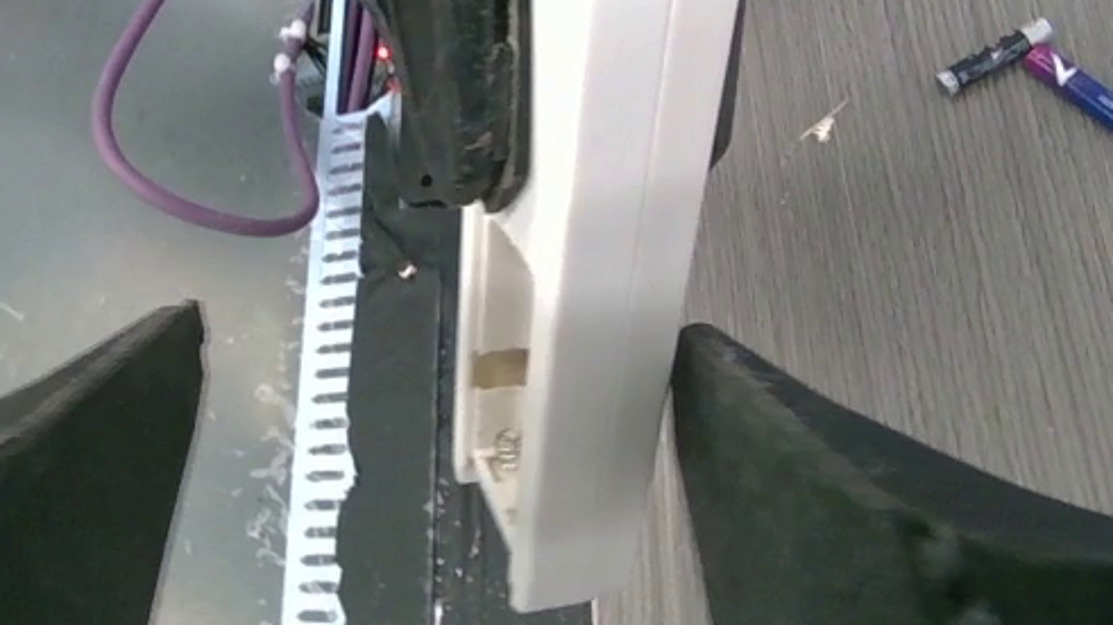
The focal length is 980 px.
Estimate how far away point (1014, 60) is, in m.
0.359
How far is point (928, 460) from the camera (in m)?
0.091
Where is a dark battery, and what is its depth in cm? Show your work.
Pixel: (978, 66)
Endpoints: (942, 85), (1050, 27)
Size in pixels = sqrt((1050 - 942)^2 + (85 - 27)^2) = 123 px
Real size: about 4.2 cm
Distance from the camera = focal length * real size / size in pixels = 980 * 4.2 / 123 = 33.5 cm
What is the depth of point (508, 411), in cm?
15.0
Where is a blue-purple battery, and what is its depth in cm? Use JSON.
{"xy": [1091, 96], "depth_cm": 34.0}
